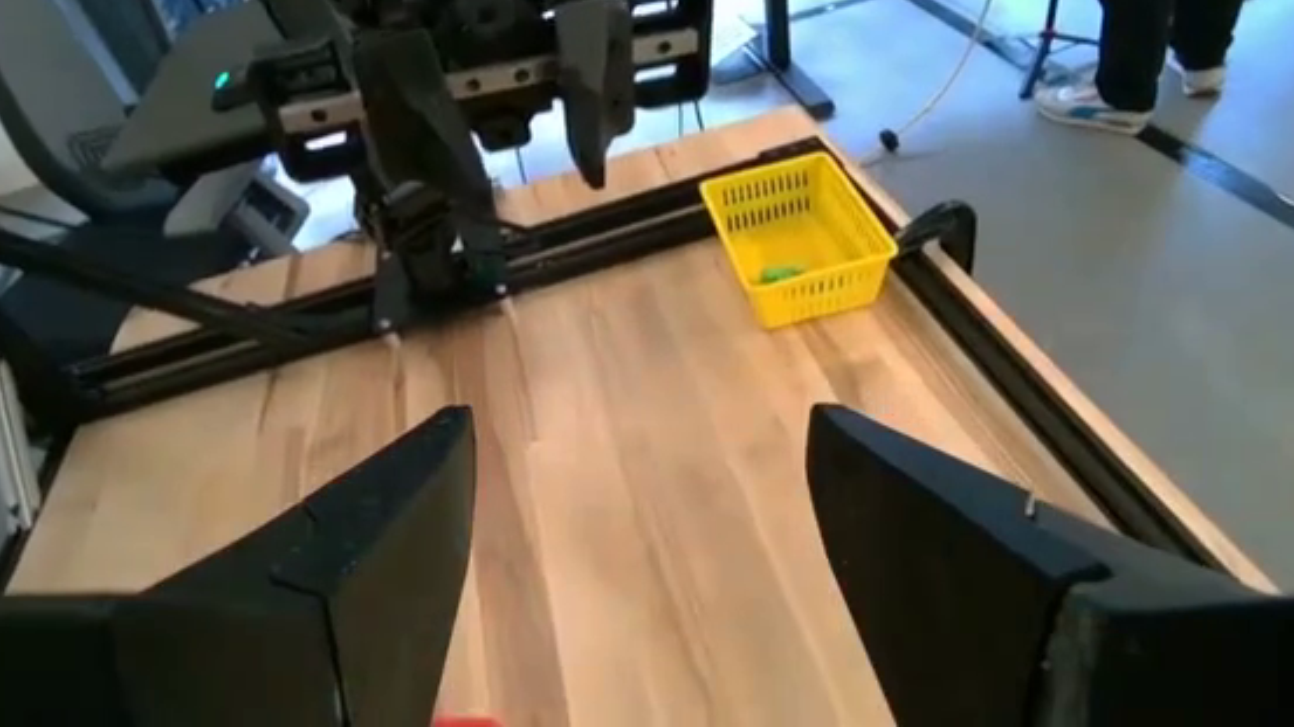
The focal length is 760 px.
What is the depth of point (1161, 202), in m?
1.786
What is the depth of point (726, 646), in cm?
41.5
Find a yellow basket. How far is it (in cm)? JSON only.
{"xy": [801, 237], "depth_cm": 66.0}
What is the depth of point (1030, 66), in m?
2.334
